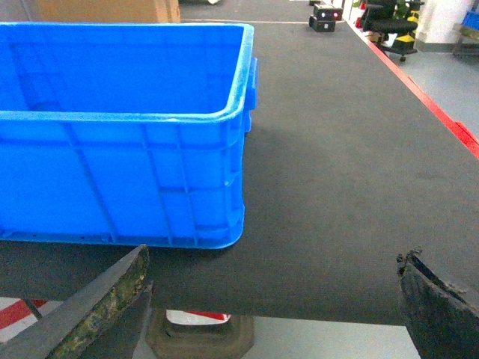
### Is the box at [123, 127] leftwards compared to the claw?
Yes.

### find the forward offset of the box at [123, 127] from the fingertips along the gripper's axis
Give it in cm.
Estimated 15.1 cm.

